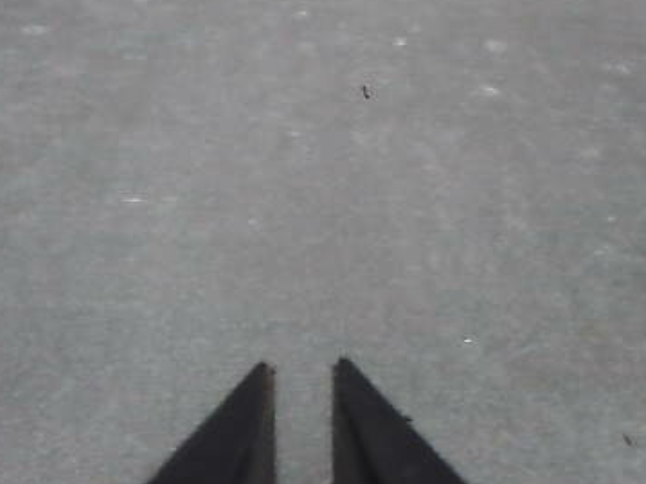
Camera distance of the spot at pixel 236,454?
9.4 cm

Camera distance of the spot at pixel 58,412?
26.7 cm

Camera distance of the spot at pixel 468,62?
52.6 cm

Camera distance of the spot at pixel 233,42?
52.5 cm

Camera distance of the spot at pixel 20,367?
28.2 cm

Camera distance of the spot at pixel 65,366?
28.3 cm

